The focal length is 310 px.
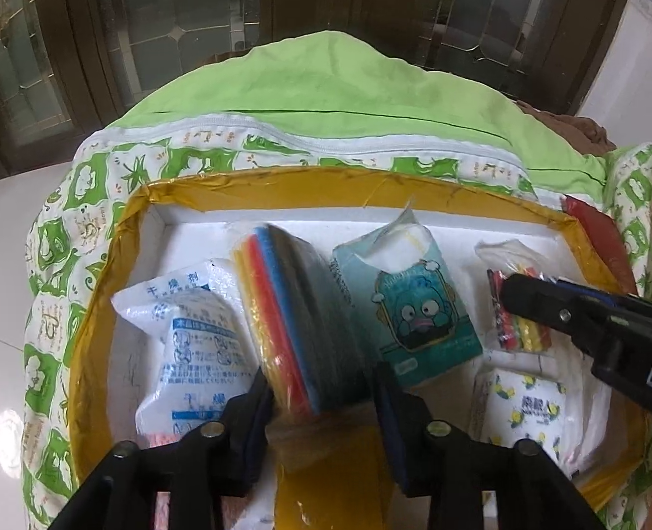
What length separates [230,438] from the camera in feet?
0.234

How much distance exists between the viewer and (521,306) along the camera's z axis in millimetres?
117

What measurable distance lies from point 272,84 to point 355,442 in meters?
0.231

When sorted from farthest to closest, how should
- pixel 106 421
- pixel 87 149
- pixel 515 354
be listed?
pixel 87 149
pixel 515 354
pixel 106 421

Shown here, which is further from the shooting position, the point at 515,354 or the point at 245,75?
the point at 245,75

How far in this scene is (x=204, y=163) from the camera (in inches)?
6.86

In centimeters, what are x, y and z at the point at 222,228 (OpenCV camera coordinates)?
(-5.8, -2.1, 16.5)

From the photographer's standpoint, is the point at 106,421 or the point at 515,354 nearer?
the point at 106,421

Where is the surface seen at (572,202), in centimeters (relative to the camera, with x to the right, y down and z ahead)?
(23.2, -6.5, 21.7)

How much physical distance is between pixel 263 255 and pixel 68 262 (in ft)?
0.501

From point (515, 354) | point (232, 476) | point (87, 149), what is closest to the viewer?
point (232, 476)

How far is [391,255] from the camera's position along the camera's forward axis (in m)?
0.145

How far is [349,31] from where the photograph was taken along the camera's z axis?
635mm

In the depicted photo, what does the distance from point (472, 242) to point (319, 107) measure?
0.139 meters

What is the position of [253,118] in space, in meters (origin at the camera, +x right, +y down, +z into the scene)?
(-0.049, -0.100, 0.187)

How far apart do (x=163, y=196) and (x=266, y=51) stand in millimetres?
177

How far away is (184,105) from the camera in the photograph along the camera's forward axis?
19.0 centimetres

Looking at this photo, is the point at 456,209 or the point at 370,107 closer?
the point at 456,209

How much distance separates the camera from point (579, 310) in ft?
0.281

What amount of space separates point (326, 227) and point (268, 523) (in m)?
0.155

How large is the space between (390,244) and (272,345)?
0.080 meters

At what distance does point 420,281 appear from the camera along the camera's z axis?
5.52 inches

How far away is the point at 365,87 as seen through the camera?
8.35 inches
